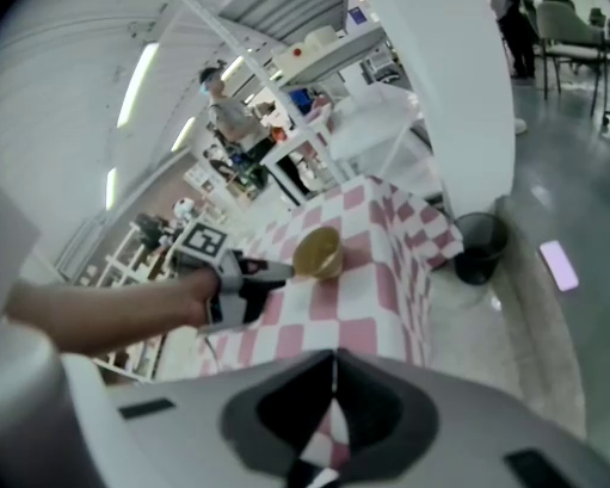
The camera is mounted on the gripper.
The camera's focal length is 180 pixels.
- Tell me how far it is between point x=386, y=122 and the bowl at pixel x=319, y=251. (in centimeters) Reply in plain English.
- 82.8 cm or so.
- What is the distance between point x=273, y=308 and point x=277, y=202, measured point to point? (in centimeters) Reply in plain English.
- Around 275.7 cm, point to point.
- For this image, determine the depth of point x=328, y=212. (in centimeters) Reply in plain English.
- Somewhere near 47.7 cm.
